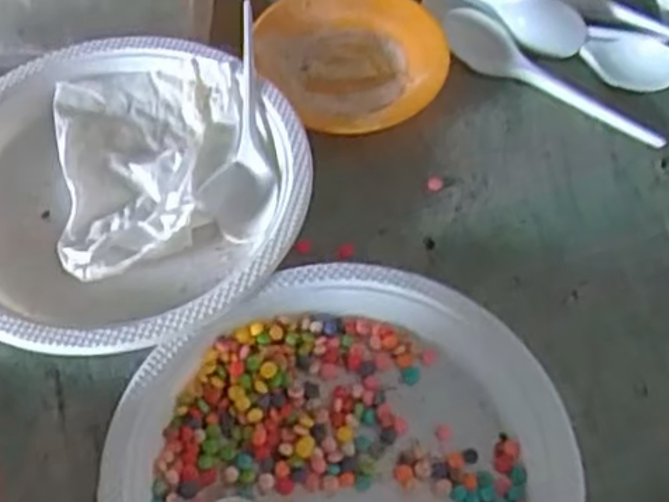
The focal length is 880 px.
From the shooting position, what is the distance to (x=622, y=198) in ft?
1.64

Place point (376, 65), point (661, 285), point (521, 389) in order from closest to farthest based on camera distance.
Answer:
point (521, 389) < point (661, 285) < point (376, 65)

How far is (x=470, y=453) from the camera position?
414mm

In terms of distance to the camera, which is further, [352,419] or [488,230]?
[488,230]

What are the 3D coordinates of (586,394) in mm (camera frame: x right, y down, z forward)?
(124, 71, 432)

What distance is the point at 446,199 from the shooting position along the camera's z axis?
1.632 ft

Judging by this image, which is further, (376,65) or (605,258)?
(376,65)

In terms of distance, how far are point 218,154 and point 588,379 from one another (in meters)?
0.24

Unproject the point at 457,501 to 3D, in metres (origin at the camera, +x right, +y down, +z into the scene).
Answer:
(0.056, 0.114, 0.402)

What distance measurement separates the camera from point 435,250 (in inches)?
18.93

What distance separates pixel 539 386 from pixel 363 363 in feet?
0.28

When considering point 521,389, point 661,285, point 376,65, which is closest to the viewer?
point 521,389

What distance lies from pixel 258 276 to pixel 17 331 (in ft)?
0.38

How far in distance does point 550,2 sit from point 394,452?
30.5 cm

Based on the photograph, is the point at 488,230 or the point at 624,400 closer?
the point at 624,400

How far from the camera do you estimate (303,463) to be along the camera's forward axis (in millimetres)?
410

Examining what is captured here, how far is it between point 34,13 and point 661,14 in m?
0.40

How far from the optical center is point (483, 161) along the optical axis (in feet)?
1.68

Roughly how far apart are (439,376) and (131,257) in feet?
0.56

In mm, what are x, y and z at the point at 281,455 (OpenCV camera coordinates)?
(-25, 95, 412)

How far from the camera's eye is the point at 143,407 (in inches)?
16.15

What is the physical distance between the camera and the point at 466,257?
1.573ft

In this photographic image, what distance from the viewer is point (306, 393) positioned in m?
0.43
